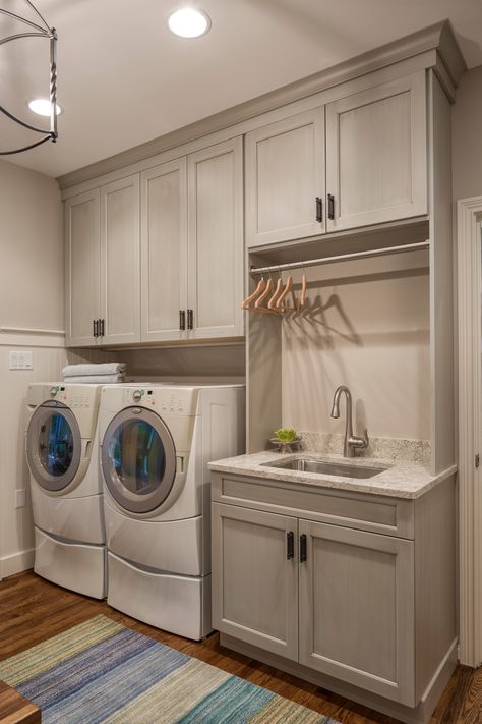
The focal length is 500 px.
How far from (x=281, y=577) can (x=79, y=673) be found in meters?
1.00

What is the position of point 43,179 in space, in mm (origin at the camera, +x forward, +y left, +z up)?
(3537, 1389, 1278)

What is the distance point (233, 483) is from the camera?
2.31 m

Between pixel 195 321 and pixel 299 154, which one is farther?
pixel 195 321

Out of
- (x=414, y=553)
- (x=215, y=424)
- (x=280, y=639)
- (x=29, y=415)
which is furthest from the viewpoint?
(x=29, y=415)

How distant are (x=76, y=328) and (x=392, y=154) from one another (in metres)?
2.38

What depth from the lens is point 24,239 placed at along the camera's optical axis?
134 inches

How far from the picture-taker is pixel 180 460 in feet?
8.01

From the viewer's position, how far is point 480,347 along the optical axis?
2.28m

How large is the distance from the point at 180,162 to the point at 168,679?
8.69ft

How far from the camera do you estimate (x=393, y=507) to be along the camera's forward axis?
73.2 inches

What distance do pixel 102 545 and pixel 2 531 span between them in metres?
0.79

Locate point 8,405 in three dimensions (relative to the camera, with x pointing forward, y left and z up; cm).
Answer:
(328, 151, -28)

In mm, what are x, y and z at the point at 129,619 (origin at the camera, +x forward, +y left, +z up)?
(2691, 595, -1375)

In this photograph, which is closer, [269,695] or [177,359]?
[269,695]

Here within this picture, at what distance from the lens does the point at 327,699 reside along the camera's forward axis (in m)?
2.02

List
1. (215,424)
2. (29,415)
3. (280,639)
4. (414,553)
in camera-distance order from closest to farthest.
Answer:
(414,553) < (280,639) < (215,424) < (29,415)

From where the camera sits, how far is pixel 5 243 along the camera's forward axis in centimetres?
330

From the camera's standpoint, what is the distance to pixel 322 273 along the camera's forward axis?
8.98ft

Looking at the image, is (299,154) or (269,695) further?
(299,154)

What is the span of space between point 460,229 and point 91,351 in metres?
2.66

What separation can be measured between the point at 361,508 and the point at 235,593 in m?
0.78

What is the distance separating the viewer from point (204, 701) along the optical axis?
2.02 m
